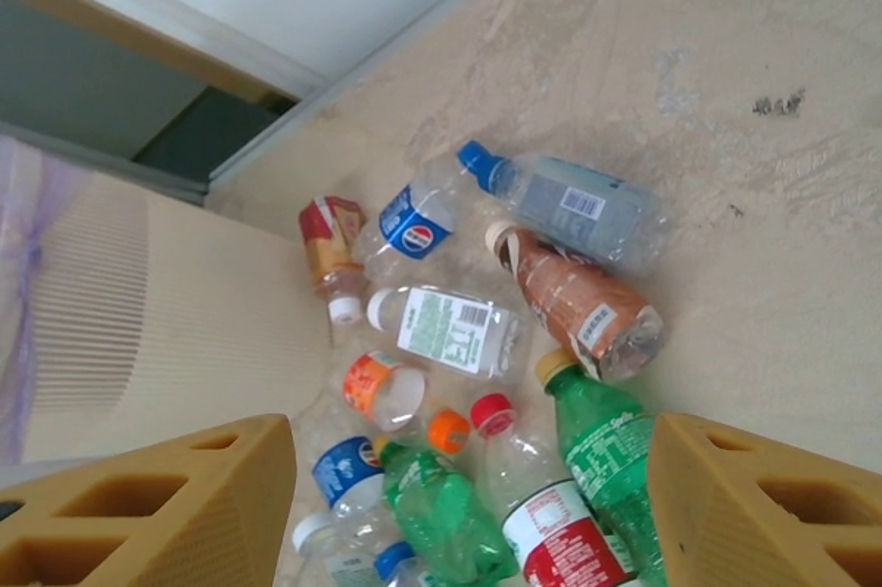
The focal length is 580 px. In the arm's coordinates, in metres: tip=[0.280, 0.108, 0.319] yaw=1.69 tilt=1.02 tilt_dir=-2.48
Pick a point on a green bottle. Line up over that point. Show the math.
Green bottle: at (443, 518)
Where the gripper would land: (840, 444)
Offset right in the image ≈ -0.246 m
Offset up in the image ≈ -0.051 m
Image right, in the arm's axes = (cos(yaw), sin(yaw)) = (cos(1.69), sin(1.69)) = (-0.119, 0.993)
Image up, in the arm's axes = (-sin(yaw), cos(yaw)) = (-0.993, -0.119)
Move = offset right * image right + offset up * image up = -0.246 * (-0.119, 0.993) + (-0.051) * (-0.993, -0.119) = (0.080, -0.238) m
Goal = tip + move = (0.280, 0.108) + (0.080, -0.238) = (0.360, -0.130) m
Length of the move = sqrt(0.080^2 + (-0.238)^2) = 0.251 m
Lined up before the move (within 0.02 m)? 0.251 >= 0.02, so no
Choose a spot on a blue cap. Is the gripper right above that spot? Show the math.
Blue cap: at (476, 158)
Where the gripper would land: (840, 444)
Offset right in the image ≈ -0.219 m
Offset up in the image ≈ 0.228 m
Image right, in the arm's axes = (cos(yaw), sin(yaw)) = (cos(1.69), sin(1.69)) = (-0.119, 0.993)
Image up, in the arm's axes = (-sin(yaw), cos(yaw)) = (-0.993, -0.119)
Move = offset right * image right + offset up * image up = -0.219 * (-0.119, 0.993) + 0.228 * (-0.993, -0.119) = (-0.200, -0.245) m
Goal = tip + move = (0.280, 0.108) + (-0.200, -0.245) = (0.080, -0.137) m
Length of the move = sqrt((-0.200)^2 + (-0.245)^2) = 0.316 m
Lined up (within 0.02 m)? 0.316 >= 0.02, so no
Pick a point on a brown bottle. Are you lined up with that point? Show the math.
Brown bottle: at (586, 309)
Where the gripper would land: (840, 444)
Offset right in the image ≈ -0.113 m
Offset up in the image ≈ 0.079 m
Image right, in the arm's axes = (cos(yaw), sin(yaw)) = (cos(1.69), sin(1.69)) = (-0.119, 0.993)
Image up, in the arm's axes = (-sin(yaw), cos(yaw)) = (-0.993, -0.119)
Move = offset right * image right + offset up * image up = -0.113 * (-0.119, 0.993) + 0.079 * (-0.993, -0.119) = (-0.065, -0.122) m
Goal = tip + move = (0.280, 0.108) + (-0.065, -0.122) = (0.215, -0.014) m
Length of the move = sqrt((-0.065)^2 + (-0.122)^2) = 0.138 m
Lined up (within 0.02 m)? 0.138 >= 0.02, so no
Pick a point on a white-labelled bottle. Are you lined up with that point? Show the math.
White-labelled bottle: at (468, 334)
Where the gripper would land: (840, 444)
Offset right in the image ≈ -0.227 m
Offset up in the image ≈ 0.079 m
Image right, in the arm's axes = (cos(yaw), sin(yaw)) = (cos(1.69), sin(1.69)) = (-0.119, 0.993)
Image up, in the arm's axes = (-sin(yaw), cos(yaw)) = (-0.993, -0.119)
Move = offset right * image right + offset up * image up = -0.227 * (-0.119, 0.993) + 0.079 * (-0.993, -0.119) = (-0.051, -0.235) m
Goal = tip + move = (0.280, 0.108) + (-0.051, -0.235) = (0.229, -0.127) m
Length of the move = sqrt((-0.051)^2 + (-0.235)^2) = 0.240 m
Lined up (within 0.02 m)? 0.240 >= 0.02, so no
